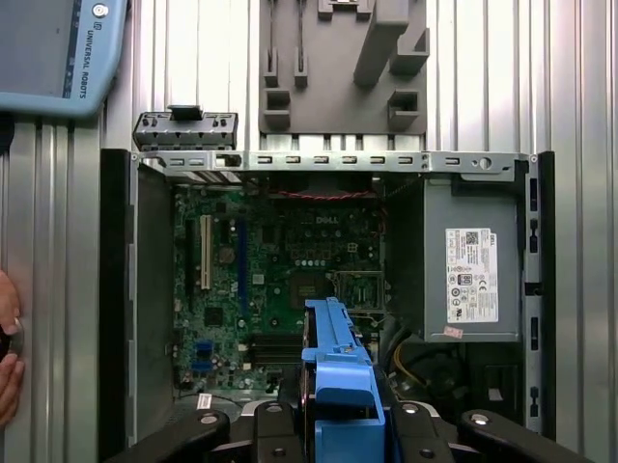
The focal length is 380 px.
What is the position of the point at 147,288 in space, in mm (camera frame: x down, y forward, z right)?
(47, 340, -145)

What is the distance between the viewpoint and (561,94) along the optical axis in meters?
0.483

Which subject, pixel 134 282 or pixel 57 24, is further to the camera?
pixel 57 24

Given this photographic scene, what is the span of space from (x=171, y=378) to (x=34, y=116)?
0.363 metres

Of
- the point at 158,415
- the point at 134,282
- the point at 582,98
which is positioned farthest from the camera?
the point at 582,98

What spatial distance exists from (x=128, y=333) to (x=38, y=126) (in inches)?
13.16

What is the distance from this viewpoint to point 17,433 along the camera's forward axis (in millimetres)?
461

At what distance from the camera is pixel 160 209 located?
1.332ft

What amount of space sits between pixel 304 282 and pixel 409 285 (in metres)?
0.138

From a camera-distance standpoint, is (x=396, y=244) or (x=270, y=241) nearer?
(x=396, y=244)

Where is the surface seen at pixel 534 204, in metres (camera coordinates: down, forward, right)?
(-0.025, 0.305, 0.182)

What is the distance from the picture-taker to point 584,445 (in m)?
0.476

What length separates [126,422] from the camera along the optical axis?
0.295 metres

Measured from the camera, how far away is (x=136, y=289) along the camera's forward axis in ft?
0.990

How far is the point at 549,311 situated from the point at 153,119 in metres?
0.371

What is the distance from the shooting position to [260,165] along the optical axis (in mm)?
297

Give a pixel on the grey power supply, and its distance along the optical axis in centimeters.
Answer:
[474,279], 31.3 centimeters

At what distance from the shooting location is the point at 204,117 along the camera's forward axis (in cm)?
34.6
